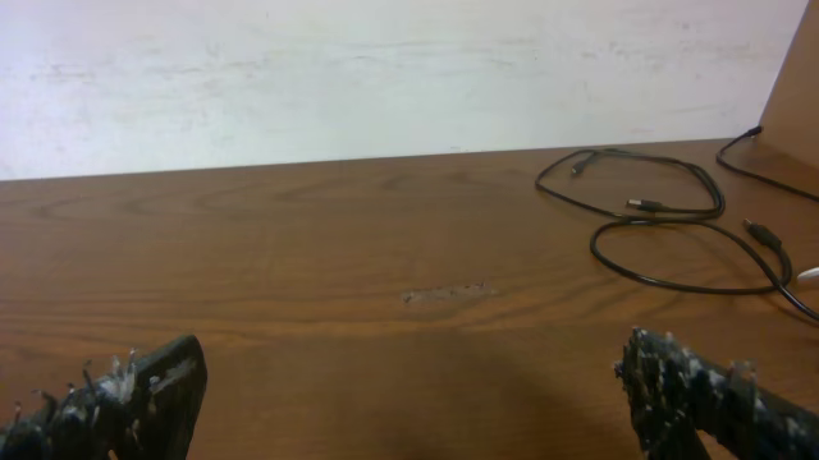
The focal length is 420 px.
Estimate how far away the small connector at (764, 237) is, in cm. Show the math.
True size: about 4.2 cm
Opposite edges: (746, 220), (778, 249)
Size in the image = sqrt((778 - 746)^2 + (249 - 220)^2) = 43 px
Depth = focal length * true size / size in the image = 420 * 4.2 / 43 = 41.0 cm
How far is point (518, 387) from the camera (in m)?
0.279
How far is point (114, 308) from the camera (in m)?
0.364
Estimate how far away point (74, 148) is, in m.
0.593
